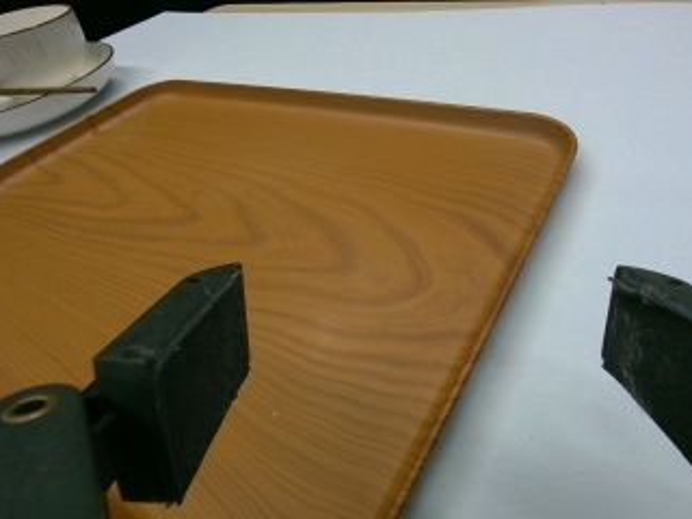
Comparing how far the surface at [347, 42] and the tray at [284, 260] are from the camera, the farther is the surface at [347, 42].
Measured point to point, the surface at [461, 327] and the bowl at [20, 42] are 44.9 cm apart.
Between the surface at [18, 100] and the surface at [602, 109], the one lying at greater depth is the surface at [18, 100].
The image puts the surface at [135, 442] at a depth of 6.8 cm.
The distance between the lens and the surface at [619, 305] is 8.9 cm.
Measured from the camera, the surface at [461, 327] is 18.1 cm away.
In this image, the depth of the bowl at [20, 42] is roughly 41.8 cm.
